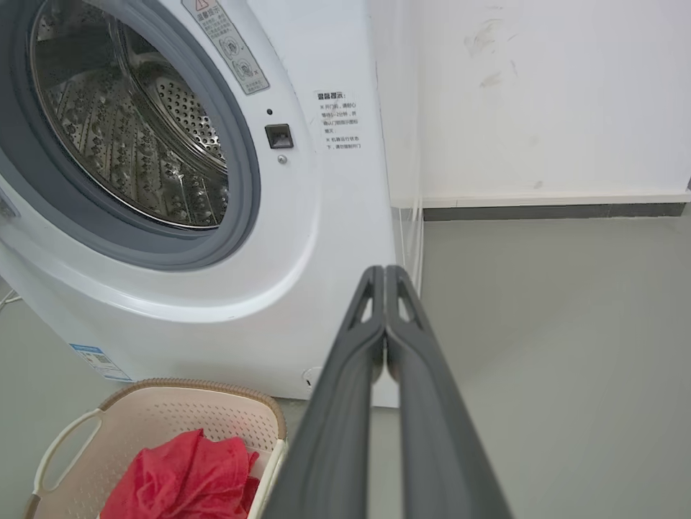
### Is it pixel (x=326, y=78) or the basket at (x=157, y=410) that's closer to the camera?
pixel (x=326, y=78)

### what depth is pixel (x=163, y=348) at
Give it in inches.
roughly 23.7 in

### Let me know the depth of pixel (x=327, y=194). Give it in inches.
roughly 13.4 in

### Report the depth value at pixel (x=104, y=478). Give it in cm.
roughly 53.5 cm

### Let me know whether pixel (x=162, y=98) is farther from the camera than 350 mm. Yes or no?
yes

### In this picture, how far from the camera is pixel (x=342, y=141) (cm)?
roughly 30.4 cm

